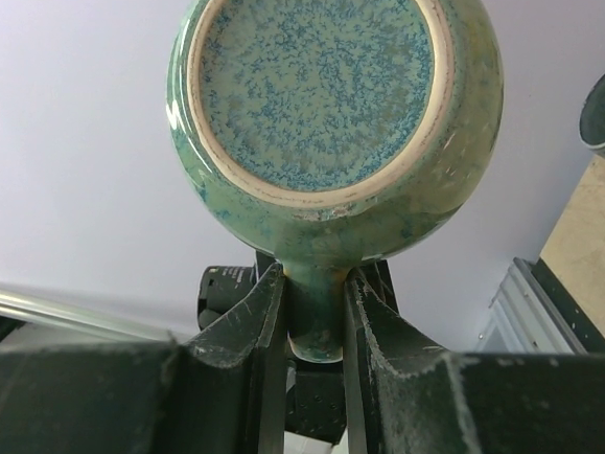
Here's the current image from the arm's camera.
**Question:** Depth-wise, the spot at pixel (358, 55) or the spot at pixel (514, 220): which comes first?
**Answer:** the spot at pixel (358, 55)

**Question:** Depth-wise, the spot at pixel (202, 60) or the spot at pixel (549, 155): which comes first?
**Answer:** the spot at pixel (202, 60)

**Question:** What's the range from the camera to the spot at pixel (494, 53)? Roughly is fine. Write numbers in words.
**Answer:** ten centimetres

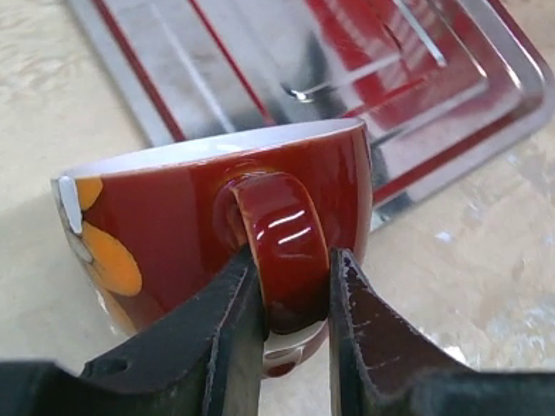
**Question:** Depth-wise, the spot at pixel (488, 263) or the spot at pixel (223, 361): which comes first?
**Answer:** the spot at pixel (223, 361)

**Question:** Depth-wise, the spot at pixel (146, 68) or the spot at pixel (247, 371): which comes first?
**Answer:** the spot at pixel (247, 371)

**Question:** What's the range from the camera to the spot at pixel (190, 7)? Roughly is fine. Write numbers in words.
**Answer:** thirty-two centimetres

